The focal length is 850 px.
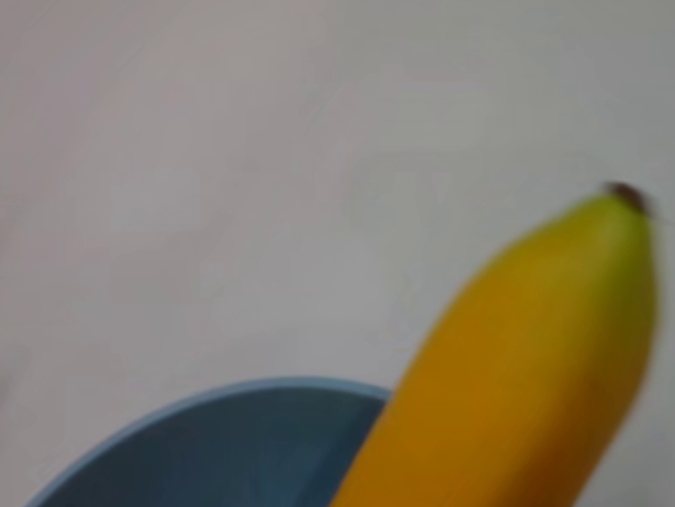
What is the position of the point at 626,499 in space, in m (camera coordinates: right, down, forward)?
(0.085, 0.072, 0.246)

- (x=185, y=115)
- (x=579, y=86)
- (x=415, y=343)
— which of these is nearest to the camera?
(x=415, y=343)

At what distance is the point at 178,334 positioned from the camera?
0.327 metres

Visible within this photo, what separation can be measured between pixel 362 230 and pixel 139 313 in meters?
0.093

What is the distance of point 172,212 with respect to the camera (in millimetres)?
369

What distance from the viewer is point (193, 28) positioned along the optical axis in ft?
1.468

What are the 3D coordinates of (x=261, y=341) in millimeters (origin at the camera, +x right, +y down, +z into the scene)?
(-28, 32, 315)

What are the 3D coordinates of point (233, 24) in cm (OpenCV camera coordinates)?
(-5.3, -11.8, 44.0)

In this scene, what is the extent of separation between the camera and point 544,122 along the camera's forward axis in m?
0.344

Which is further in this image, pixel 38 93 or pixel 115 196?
pixel 38 93

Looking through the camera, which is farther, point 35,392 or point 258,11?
point 258,11

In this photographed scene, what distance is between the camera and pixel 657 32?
0.359 m

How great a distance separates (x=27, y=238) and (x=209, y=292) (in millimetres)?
98

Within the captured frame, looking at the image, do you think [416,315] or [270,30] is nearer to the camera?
[416,315]

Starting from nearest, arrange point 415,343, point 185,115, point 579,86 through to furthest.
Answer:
1. point 415,343
2. point 579,86
3. point 185,115

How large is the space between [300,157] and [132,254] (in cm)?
8.1

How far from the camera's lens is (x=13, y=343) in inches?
13.63

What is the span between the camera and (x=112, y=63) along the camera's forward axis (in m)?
0.446

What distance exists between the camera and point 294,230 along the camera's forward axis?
13.54 inches

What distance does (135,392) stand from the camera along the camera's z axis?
1.037 feet

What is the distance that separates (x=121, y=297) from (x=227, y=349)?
0.057m

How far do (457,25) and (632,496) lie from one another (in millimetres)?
234
